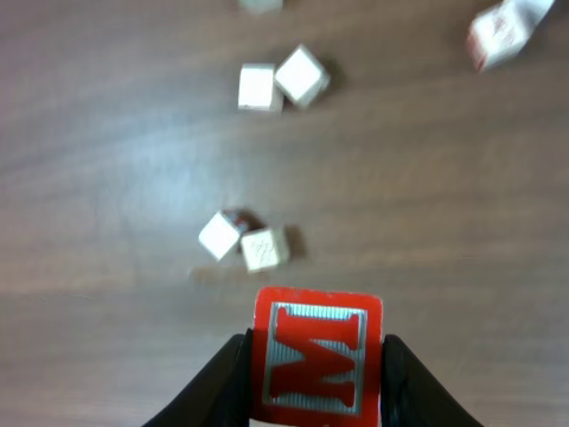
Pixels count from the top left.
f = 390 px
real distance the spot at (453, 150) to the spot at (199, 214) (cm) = 23.9
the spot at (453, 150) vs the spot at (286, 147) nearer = spot at (453, 150)
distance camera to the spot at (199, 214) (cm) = 38.3
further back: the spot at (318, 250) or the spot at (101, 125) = spot at (101, 125)
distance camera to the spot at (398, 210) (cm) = 32.0
